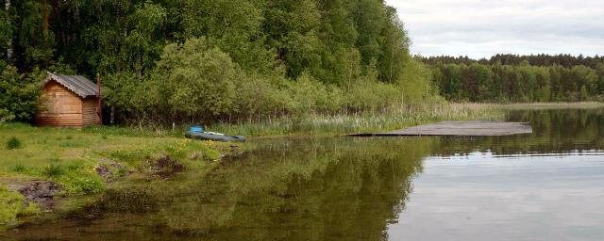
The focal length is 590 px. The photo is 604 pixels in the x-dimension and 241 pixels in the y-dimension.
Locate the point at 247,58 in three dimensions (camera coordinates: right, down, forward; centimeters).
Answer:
(-478, -544, 5234)

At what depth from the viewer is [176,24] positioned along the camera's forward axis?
51.5 m

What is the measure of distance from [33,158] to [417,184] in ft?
46.4

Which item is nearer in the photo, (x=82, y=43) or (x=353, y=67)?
(x=82, y=43)

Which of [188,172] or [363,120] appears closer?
[188,172]

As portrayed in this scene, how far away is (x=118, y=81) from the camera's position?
149 ft

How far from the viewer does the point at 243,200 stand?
18.2 m

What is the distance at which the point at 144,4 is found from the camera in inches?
1794

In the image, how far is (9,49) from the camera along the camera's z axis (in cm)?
4509

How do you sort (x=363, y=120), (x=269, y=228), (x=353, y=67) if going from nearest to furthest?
1. (x=269, y=228)
2. (x=363, y=120)
3. (x=353, y=67)

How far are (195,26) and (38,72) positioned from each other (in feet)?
41.8

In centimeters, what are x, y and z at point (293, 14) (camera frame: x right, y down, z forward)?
(-93, -1100, 6162)

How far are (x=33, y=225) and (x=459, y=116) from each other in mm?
55349

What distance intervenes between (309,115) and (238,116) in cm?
748

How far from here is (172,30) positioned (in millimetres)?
51875

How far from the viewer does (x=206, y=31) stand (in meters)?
50.5

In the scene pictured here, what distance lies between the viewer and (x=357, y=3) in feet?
260

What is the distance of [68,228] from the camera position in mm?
14555

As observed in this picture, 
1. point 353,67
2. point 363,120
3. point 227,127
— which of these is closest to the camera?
point 227,127

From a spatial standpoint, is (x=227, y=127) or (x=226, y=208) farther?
(x=227, y=127)

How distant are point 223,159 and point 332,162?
5653 millimetres

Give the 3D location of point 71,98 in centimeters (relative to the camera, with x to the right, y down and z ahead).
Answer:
(-1588, -153, 4094)

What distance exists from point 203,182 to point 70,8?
107ft
